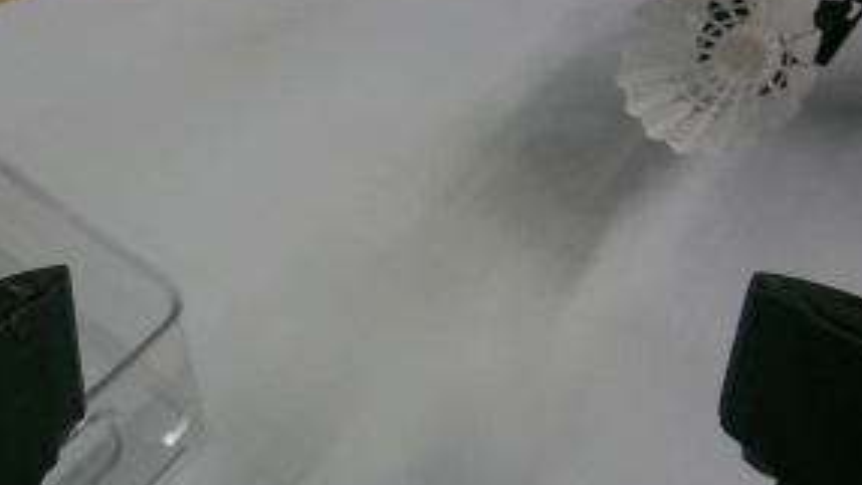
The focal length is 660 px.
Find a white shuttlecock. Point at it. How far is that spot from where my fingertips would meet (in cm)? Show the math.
Where the fingertips would meet: at (396, 312), depth ~ 11.4 cm
White shuttlecock: at (718, 67), depth ~ 25.2 cm
Forward = object depth - fingertip depth = 25.2 - 11.4 = 13.8 cm
Right of the fingertips ~ 13.7 cm
Down from the fingertips ~ -8.5 cm
Straight-line distance = sqrt(forward**2 + right**2 + down**2) = sqrt(13.8**2 + 13.7**2 + (-8.5)**2) = 21.2 cm
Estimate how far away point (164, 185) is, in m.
0.32
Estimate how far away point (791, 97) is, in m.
0.26
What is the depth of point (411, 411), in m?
0.25
